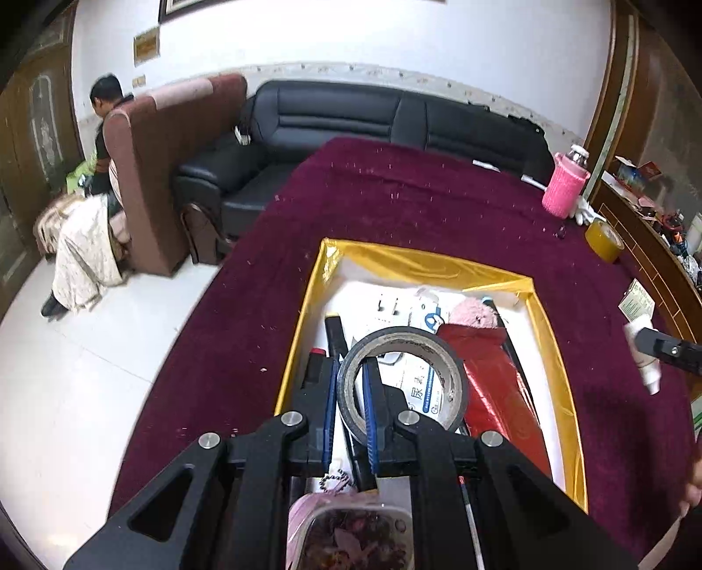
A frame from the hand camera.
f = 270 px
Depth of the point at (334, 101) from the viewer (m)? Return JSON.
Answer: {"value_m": 1.157}
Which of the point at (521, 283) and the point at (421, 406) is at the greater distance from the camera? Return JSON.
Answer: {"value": "point at (521, 283)"}
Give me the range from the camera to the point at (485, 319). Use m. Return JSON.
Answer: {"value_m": 0.212}
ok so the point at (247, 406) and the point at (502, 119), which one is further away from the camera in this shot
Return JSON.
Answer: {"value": "point at (502, 119)"}
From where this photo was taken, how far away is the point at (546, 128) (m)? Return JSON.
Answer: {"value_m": 1.174}
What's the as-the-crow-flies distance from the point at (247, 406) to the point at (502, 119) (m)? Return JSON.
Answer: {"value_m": 1.753}
